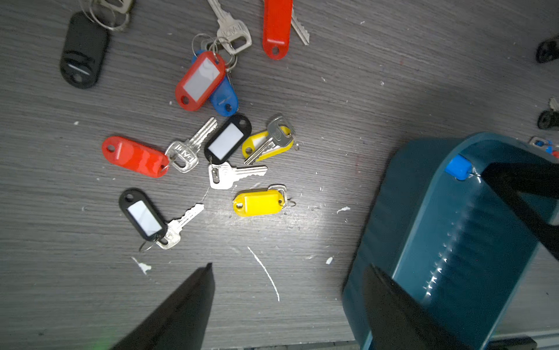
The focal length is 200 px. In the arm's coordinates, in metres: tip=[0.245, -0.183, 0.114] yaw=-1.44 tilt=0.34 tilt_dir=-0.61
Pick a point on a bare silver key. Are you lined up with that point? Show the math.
Bare silver key: pixel (171, 237)
Where the gripper would land: (260, 202)
Gap right in the image ≈ -0.083 m
Gap up in the image ≈ -0.026 m
Image right, in the arm's axes = (cos(yaw), sin(yaw)) = (cos(-1.44), sin(-1.44)) = (0.130, -0.991)
Image up, in the arm's axes = (-sin(yaw), cos(yaw)) = (0.991, 0.130)
Move = gap right × image right + gap up × image up = -0.083 × (0.130, -0.991) + (-0.026) × (0.991, 0.130) = (-0.037, 0.079) m
Target = tip + move = (0.245, -0.183) + (-0.037, 0.079) = (0.208, -0.104) m
Distance to move = √((-0.037)² + 0.079²) = 0.087 m
Lined up (within 0.02 m)? 0.087 ≥ 0.02, so no
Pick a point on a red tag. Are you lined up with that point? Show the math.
Red tag: pixel (276, 35)
Where the gripper would land: (260, 202)
Gap right in the image ≈ 0.017 m
Gap up in the image ≈ 0.135 m
Image right, in the arm's axes = (cos(yaw), sin(yaw)) = (cos(-1.44), sin(-1.44)) = (0.130, -0.991)
Image up, in the arm's axes = (-sin(yaw), cos(yaw)) = (0.991, 0.130)
Move = gap right × image right + gap up × image up = 0.017 × (0.130, -0.991) + 0.135 × (0.991, 0.130) = (0.136, 0.001) m
Target = tip + move = (0.245, -0.183) + (0.136, 0.001) = (0.381, -0.182) m
Distance to move = √(0.136² + 0.001²) = 0.136 m
Lined up (within 0.02 m)? 0.136 ≥ 0.02, so no
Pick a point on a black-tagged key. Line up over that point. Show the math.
Black-tagged key: pixel (86, 43)
Where the gripper would land: (260, 202)
Gap right in the image ≈ -0.117 m
Gap up in the image ≈ 0.122 m
Image right, in the arm's axes = (cos(yaw), sin(yaw)) = (cos(-1.44), sin(-1.44)) = (0.130, -0.991)
Image up, in the arm's axes = (-sin(yaw), cos(yaw)) = (0.991, 0.130)
Move = gap right × image right + gap up × image up = -0.117 × (0.130, -0.991) + 0.122 × (0.991, 0.130) = (0.106, 0.132) m
Target = tip + move = (0.245, -0.183) + (0.106, 0.132) = (0.351, -0.051) m
Distance to move = √(0.106² + 0.132²) = 0.169 m
Lined up before the move (within 0.02 m)? 0.169 ≥ 0.02, so no
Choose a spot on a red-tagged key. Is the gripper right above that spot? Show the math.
Red-tagged key: pixel (204, 75)
Where the gripper would land: (260, 202)
Gap right in the image ≈ -0.040 m
Gap up in the image ≈ 0.103 m
Image right, in the arm's axes = (cos(yaw), sin(yaw)) = (cos(-1.44), sin(-1.44)) = (0.130, -0.991)
Image up, in the arm's axes = (-sin(yaw), cos(yaw)) = (0.991, 0.130)
Move = gap right × image right + gap up × image up = -0.040 × (0.130, -0.991) + 0.103 × (0.991, 0.130) = (0.097, 0.053) m
Target = tip + move = (0.245, -0.183) + (0.097, 0.053) = (0.342, -0.130) m
Distance to move = √(0.097² + 0.053²) = 0.111 m
Lined up (within 0.02 m)? 0.111 ≥ 0.02, so no
